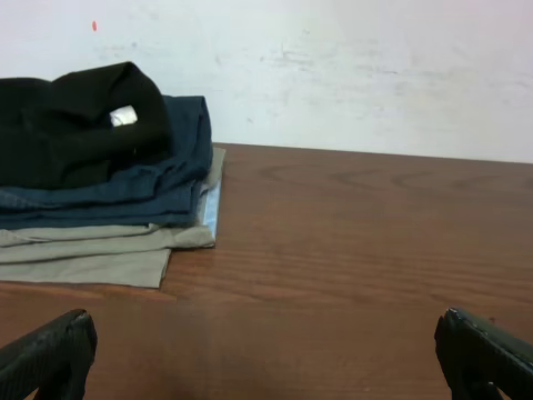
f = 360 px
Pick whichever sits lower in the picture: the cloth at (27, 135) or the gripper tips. The gripper tips
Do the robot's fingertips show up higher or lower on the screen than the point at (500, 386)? Higher
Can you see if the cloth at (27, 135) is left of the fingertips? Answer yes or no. Yes
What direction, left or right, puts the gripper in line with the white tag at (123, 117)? Left
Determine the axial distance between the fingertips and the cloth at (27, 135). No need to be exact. Approx. 28cm
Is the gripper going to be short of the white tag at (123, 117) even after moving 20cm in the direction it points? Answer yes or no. Yes
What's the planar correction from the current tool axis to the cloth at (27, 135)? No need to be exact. 25cm left, 3cm down
